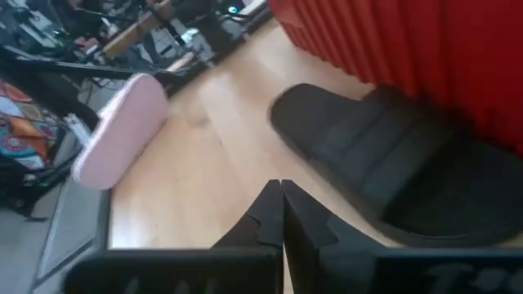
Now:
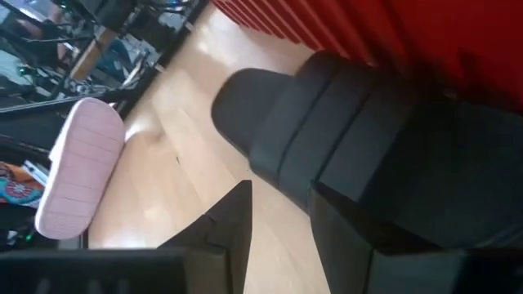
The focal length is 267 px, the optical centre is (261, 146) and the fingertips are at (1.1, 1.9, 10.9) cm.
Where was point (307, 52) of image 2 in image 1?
[357, 83]
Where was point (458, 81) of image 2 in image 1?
[479, 127]
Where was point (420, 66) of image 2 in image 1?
[449, 111]
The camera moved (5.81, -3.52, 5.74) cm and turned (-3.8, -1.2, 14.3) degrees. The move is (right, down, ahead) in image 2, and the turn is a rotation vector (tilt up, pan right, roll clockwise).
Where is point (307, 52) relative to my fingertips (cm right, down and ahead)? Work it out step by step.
Match in image 1: (357, 83)
Lens distortion: small
Corrected for the turn = (357, 83) rotated by (3.8, 1.2, -14.3) degrees = (344, 40)
Shift in x = 344 - 307 = 37 px
Pixels from centre = 344 - 261 = 83 px
Depth = (focal length · move right - pixels from centre · move ahead) / shift = (267 · 5.81 - 83 · 5.74) / 37 = (1551.27 - 476.42) / 37 = 1074.85 / 37 = 29.0 cm
Right of the camera = (x - centre x) · depth / focal length = (307 - 261) · 29.0 / 267 = 5.0 cm
Down from the camera = (y - centre y) · depth / focal length = (52 - 146) · 29.0 / 267 = -10.2 cm
Offset = (right, down, depth) - fingertips = (5.0, -10.2, 29.0) - (1.1, 1.9, 10.9) = (3.9, -12.1, 18.1) cm
Between the fingers? no
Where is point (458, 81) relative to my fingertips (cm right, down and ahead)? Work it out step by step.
Match in image 1: (479, 127)
Lens distortion: small
Corrected for the turn = (479, 127) rotated by (3.8, 1.2, -14.3) degrees = (477, 53)
Shift in y = 53 - 81 = -28 px
Pixels from centre = 53 - 146 = -93 px
Depth = (focal length · move down - pixels from centre · move ahead) / shift = (267 · (-3.52) - (-93) · 5.74) / (-28) = (-939.84 - (-533.82)) / (-28) = -406.02 / (-28) = 14.5 cm
Right of the camera ≈ 10.9 cm
Down from the camera ≈ -3.6 cm
Offset = (right, down, depth) - fingertips = (10.9, -3.6, 14.5) - (1.1, 1.9, 10.9) = (9.8, -5.5, 3.6) cm
Between the fingers? no
